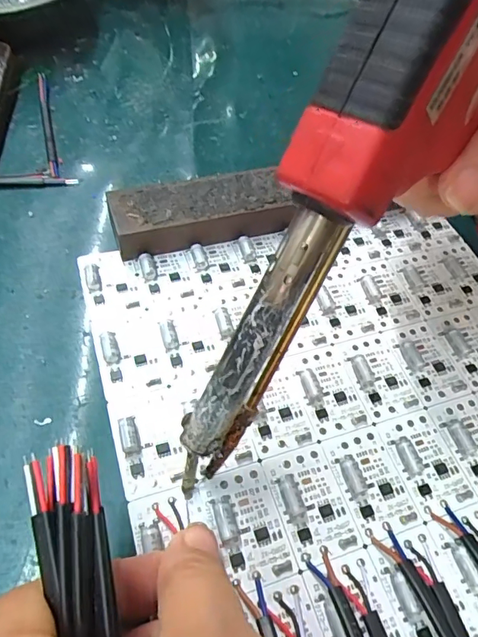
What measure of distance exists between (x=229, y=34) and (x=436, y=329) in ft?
0.959

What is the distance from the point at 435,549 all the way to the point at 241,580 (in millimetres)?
71

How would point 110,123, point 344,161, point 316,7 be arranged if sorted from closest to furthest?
1. point 344,161
2. point 110,123
3. point 316,7

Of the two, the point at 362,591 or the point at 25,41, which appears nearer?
the point at 362,591

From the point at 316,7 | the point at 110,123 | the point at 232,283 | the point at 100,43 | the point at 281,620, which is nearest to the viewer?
the point at 281,620

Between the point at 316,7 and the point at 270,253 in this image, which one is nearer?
the point at 270,253

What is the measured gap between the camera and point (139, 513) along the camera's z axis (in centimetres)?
16.5

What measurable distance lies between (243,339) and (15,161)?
0.200 metres

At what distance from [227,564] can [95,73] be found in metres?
0.317

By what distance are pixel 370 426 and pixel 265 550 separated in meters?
0.065

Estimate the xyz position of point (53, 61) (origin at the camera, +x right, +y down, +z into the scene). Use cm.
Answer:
(-12.8, -17.7, 32.2)

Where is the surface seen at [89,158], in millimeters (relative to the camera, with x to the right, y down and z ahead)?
(-86, -92, 268)

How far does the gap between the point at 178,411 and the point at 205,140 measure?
0.181 meters

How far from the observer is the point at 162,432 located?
7.17 inches

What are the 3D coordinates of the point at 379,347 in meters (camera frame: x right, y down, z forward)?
(0.065, 0.013, 0.216)

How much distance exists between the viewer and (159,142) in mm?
284

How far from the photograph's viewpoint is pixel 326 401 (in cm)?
19.7

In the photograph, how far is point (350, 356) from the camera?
0.692 feet

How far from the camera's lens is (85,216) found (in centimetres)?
24.5

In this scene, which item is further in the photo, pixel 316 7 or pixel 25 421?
pixel 316 7

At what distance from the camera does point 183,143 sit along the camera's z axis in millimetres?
284

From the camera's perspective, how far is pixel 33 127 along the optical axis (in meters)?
0.282

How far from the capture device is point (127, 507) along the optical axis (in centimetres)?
16.5
